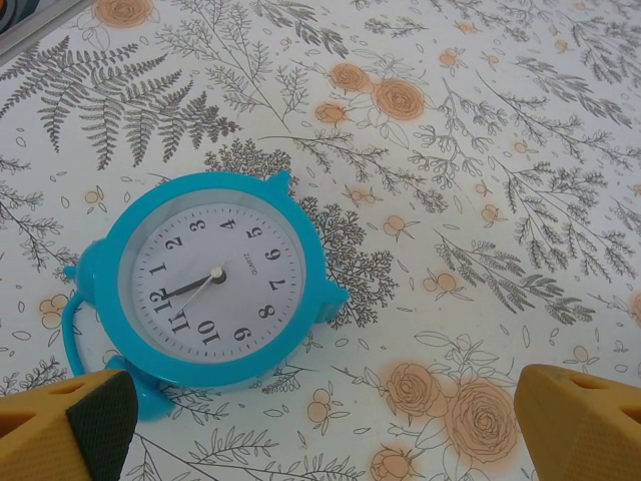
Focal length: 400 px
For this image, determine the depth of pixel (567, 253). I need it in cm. Looks like 26.2 centimeters.
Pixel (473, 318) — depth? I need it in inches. Pixel (473, 318) sits about 9.2 inches away.
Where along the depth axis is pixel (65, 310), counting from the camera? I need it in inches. Roughly 7.9 inches.
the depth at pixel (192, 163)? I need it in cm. I'd say 24.7 centimeters.
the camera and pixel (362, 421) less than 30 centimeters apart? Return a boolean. true
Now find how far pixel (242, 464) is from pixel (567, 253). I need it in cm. Close to 23.8 centimeters.
